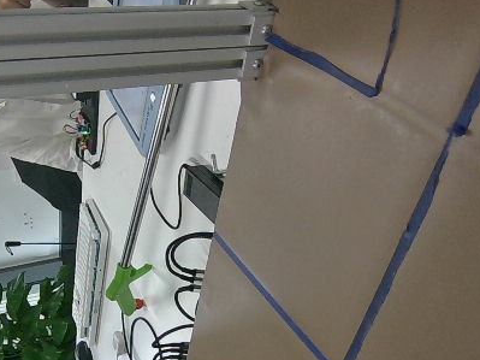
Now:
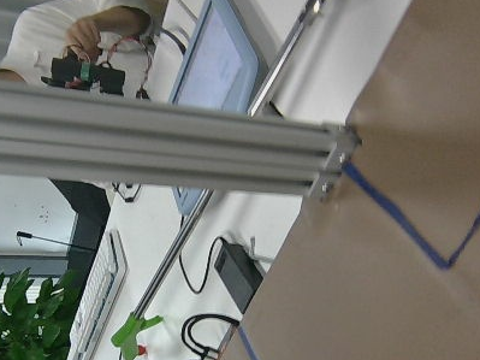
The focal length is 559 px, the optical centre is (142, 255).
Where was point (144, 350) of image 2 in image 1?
[143, 303]
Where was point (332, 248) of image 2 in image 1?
[277, 121]
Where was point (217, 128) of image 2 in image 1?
[135, 18]
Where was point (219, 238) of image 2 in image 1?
[183, 167]
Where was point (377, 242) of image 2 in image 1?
[312, 97]
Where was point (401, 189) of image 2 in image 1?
[321, 38]
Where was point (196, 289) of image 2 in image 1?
[175, 225]
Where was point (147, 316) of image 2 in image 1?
[135, 264]
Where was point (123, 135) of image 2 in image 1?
[46, 41]
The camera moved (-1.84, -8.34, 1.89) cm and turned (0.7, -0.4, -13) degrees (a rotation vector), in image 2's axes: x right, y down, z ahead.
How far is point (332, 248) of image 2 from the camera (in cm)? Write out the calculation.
In image 1: (277, 121)
Lens distortion: small
Without the rotation = (277, 121) rotated by (-0.7, 0.4, 13) degrees = (307, 162)
Disparity in y = 162 - 248 = -86 px
Pixels from centre = 162 - 255 = -93 px
Depth = (focal length * move down - pixels from centre * move ahead) / disparity = (559 * (-8.34) - (-93) * 1.89) / (-86) = (-4662.06 - (-175.77)) / (-86) = -4486.29 / (-86) = 52.2 cm
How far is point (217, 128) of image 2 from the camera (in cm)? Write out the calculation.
In image 1: (135, 18)
Lens distortion: small
Without the rotation = (135, 18) rotated by (-0.7, 0.4, 13) degrees = (191, 31)
Disparity in y = 31 - 128 = -97 px
Pixels from centre = 31 - 255 = -224 px
Depth = (focal length * move down - pixels from centre * move ahead) / disparity = (559 * (-8.34) - (-224) * 1.89) / (-97) = (-4662.06 - (-423.36)) / (-97) = -4238.7 / (-97) = 43.7 cm
